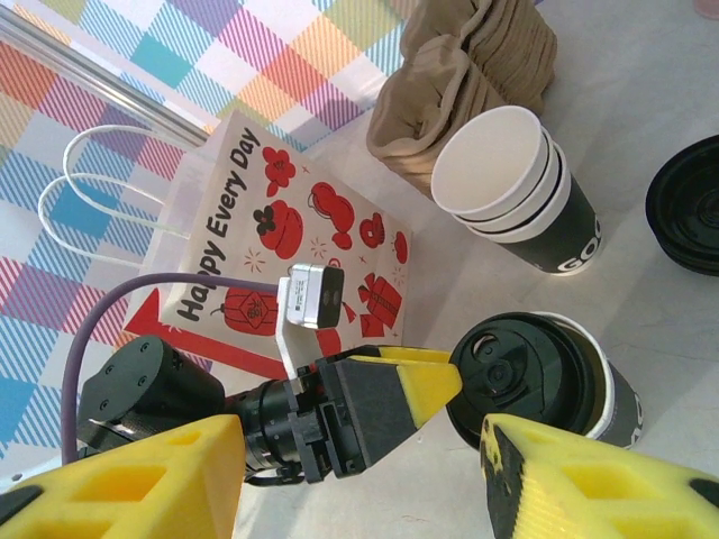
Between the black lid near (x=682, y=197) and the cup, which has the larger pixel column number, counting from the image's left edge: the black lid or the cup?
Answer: the black lid
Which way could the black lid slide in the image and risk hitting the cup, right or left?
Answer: left
